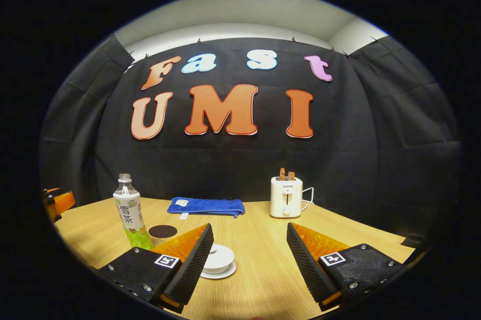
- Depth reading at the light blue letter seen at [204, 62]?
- 66.6 centimetres
